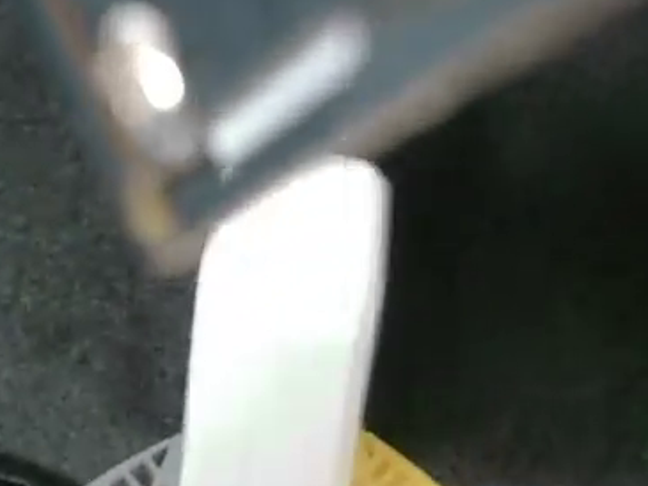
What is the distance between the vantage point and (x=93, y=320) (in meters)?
0.125

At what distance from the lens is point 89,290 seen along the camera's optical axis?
124 millimetres

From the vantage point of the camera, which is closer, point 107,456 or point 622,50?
point 622,50

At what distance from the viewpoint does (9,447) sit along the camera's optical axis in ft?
0.434

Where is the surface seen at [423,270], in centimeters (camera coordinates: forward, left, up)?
(11.7, -1.4, -0.4)

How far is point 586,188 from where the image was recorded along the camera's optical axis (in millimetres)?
112

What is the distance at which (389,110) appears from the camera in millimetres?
112

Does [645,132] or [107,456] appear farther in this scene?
[107,456]

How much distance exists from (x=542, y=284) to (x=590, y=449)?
2.6 cm

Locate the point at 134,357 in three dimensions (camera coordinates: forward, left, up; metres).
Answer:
(0.126, 0.030, -0.018)

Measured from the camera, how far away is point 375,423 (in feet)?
0.403

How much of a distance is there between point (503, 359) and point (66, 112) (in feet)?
0.241

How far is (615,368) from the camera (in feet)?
0.384

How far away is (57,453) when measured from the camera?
131 millimetres

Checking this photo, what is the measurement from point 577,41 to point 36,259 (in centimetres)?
8.4
